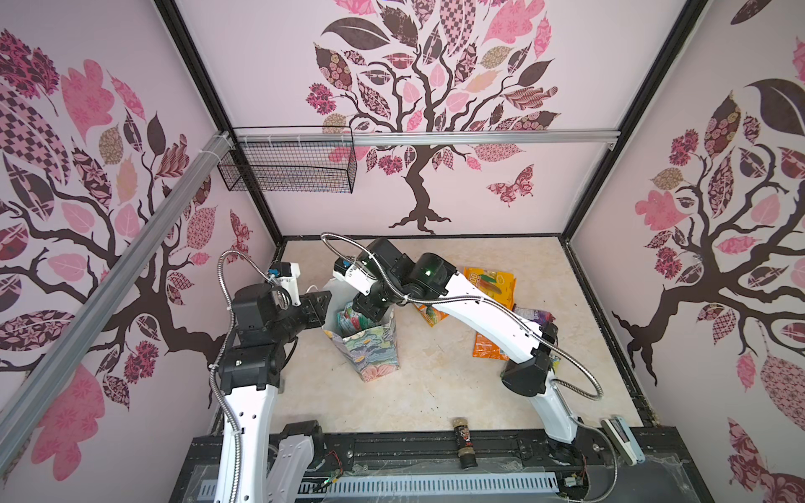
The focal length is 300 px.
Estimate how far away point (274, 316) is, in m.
0.53
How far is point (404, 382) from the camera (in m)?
0.87
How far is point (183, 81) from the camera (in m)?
0.76
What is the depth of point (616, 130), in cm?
94.1
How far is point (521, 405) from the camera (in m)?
0.84
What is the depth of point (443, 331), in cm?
96.8
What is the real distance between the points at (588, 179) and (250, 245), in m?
1.22
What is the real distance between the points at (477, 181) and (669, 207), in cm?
55.2
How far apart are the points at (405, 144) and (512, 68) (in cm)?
36.2
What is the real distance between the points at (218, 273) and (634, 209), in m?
1.09
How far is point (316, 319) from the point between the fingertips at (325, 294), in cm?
11.0
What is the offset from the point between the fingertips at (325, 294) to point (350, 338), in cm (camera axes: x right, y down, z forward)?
6.3, 9.7, -3.0
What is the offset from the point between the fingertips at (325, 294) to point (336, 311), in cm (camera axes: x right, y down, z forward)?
-0.8, 5.9, 12.6
